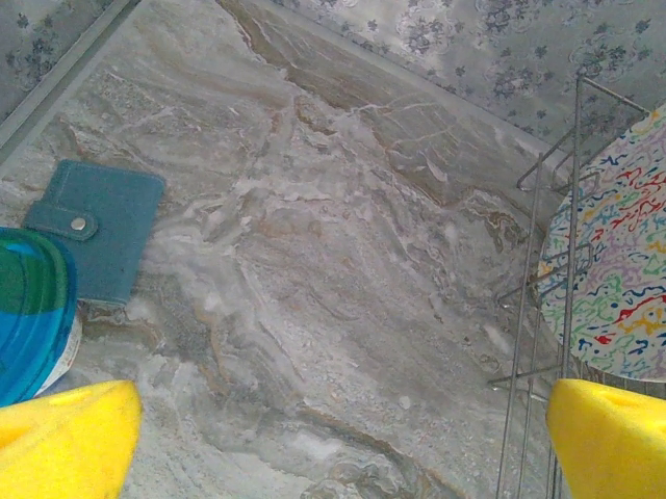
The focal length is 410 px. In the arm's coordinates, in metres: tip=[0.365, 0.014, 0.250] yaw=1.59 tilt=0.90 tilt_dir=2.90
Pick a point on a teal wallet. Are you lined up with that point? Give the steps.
Teal wallet: at (98, 208)
Going straight down, the gripper lands at: (245, 421)
Gap right in the image ≈ -0.123 m
Gap up in the image ≈ 0.144 m
Image right, in the arm's axes = (cos(yaw), sin(yaw)) = (cos(1.59), sin(1.59)) = (-0.019, 1.000)
Image up, in the arm's axes = (-sin(yaw), cos(yaw)) = (-1.000, -0.019)
Move = gap right × image right + gap up × image up = -0.123 × (-0.019, 1.000) + 0.144 × (-1.000, -0.019) = (-0.142, -0.126) m
New position = tip + move = (0.365, 0.014) + (-0.142, -0.126) = (0.223, -0.112) m
Length of the move = √((-0.142)² + (-0.126)²) = 0.190 m
Lined up (within 0.02 m)? 0.190 ≥ 0.02, so no
